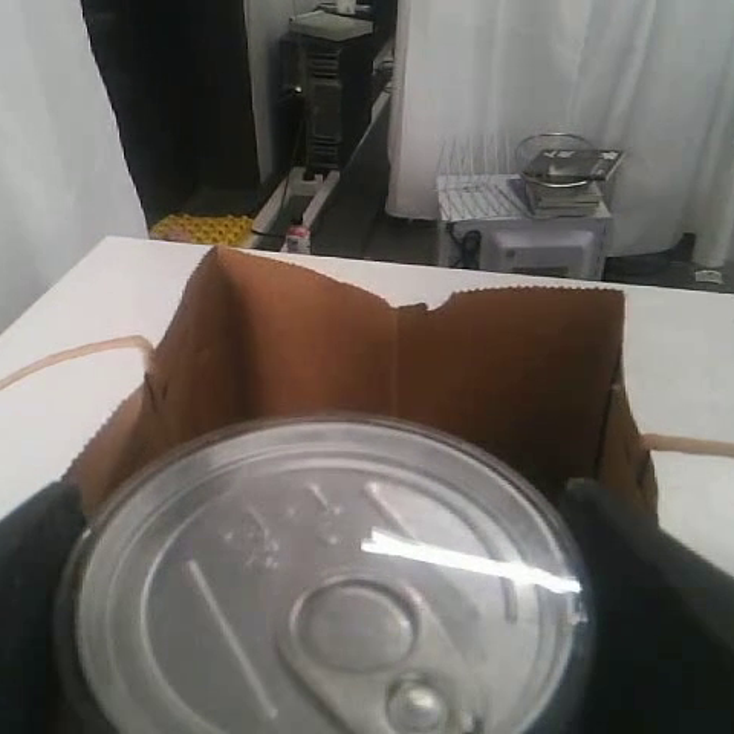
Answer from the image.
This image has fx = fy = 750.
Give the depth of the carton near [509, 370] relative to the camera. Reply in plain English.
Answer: Approximately 24.1 centimeters.
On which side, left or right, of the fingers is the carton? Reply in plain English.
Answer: Pretty sure it's right.
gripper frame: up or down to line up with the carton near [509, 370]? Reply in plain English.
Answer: The gripper should go down.
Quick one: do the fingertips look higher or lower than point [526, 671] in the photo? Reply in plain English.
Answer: The fingertips are higher in the photo.
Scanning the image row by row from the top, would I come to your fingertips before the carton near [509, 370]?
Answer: No.
